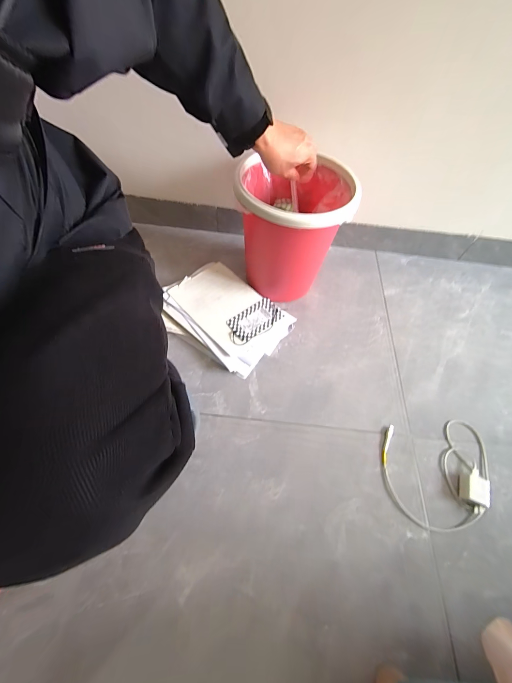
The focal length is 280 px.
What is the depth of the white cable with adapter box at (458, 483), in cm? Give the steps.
Endpoints: (448, 419), (448, 533)
Real size ≈ 22.8 cm
Size in the image = 533 − 419 = 114 px
Depth = focal length × real size / size in the image = 280 × 22.8 / 114 = 56.0 cm
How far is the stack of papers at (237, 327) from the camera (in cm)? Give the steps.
Endpoints: (172, 284), (269, 356)
Real size ≈ 31.1 cm
Size in the image = √((269 − 172)² + (356 − 284)²) = 121 px
Depth = focal length × real size / size in the image = 280 × 31.1 / 121 = 72.0 cm
